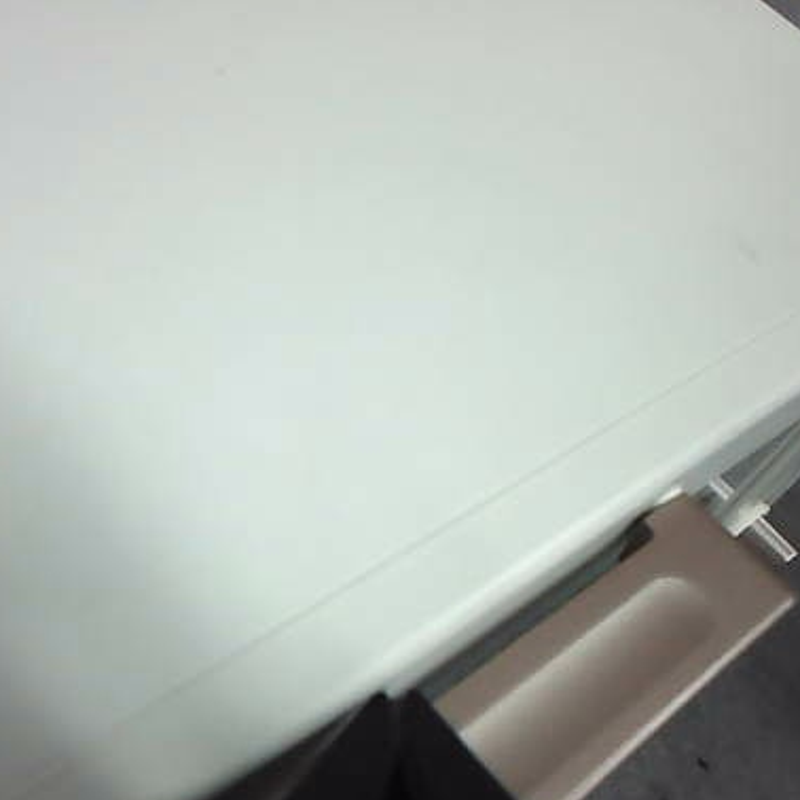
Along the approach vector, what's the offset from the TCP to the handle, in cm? 2.1 cm
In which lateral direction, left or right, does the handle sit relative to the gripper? right
